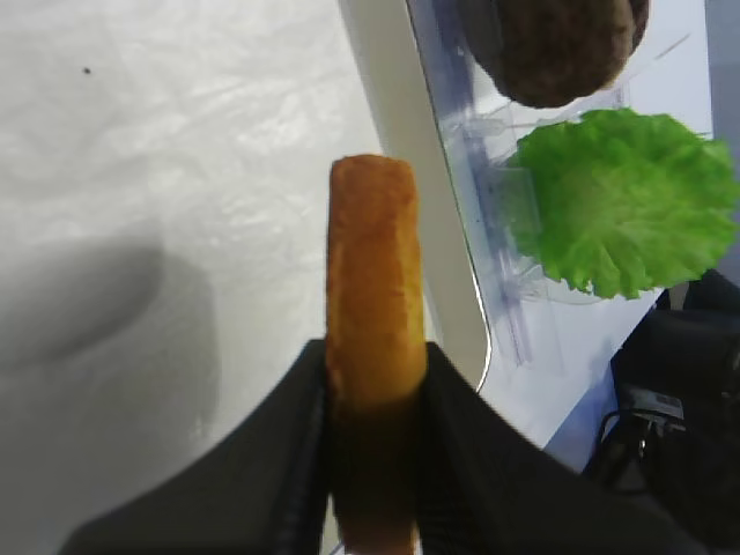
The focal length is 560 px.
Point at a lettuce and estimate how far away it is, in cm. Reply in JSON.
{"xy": [638, 195], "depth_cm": 28.9}
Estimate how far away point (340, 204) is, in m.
0.103
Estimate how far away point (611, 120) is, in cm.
27.3
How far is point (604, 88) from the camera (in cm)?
24.6
